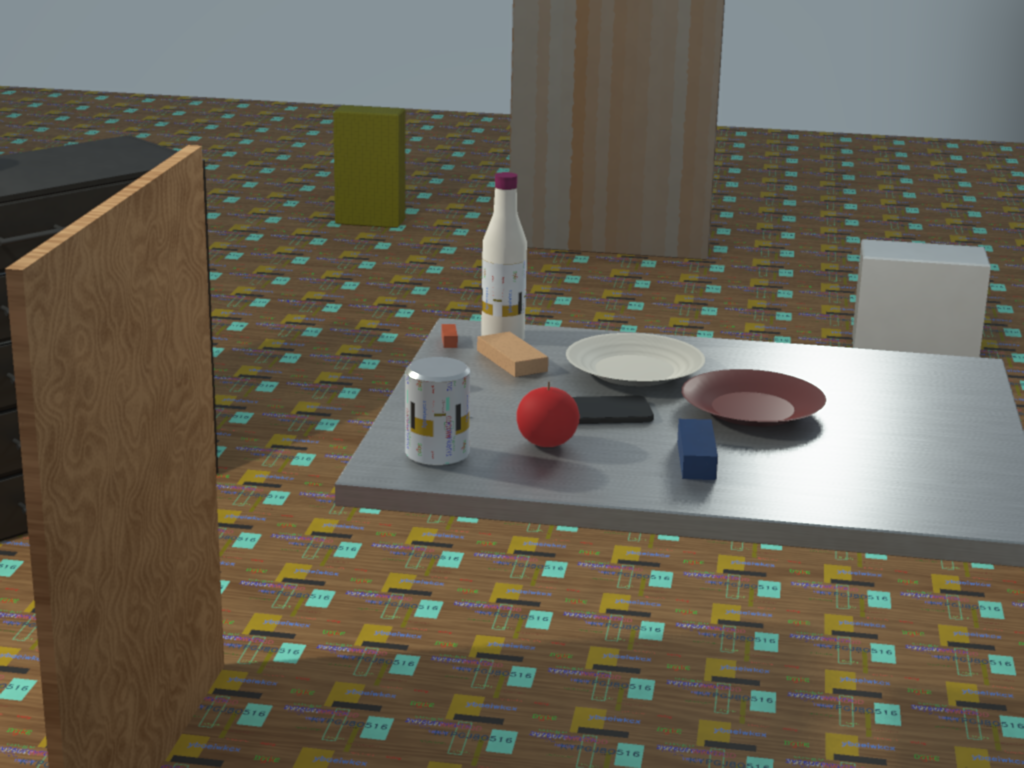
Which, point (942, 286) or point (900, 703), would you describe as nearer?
point (900, 703)

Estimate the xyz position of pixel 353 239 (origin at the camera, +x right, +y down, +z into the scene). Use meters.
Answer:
(-0.457, -0.417, 5.028)

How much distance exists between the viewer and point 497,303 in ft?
7.796

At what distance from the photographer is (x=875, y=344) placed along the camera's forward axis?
417.5 centimetres

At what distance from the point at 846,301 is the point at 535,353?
244.4cm

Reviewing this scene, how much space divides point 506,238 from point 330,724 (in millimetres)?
805

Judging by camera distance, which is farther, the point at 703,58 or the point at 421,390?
the point at 703,58

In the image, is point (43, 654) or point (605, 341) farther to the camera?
point (605, 341)

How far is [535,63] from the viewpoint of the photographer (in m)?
4.789

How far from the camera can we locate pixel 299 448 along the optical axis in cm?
359.8

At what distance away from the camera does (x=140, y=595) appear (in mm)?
2366

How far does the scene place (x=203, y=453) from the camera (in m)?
2.588

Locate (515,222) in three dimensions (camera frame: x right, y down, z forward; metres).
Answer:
(0.005, -0.218, 2.351)

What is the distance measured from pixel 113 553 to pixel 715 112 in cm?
288.6

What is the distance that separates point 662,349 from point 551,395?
361 millimetres

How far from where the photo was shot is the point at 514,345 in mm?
2330

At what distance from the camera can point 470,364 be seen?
231.9 cm
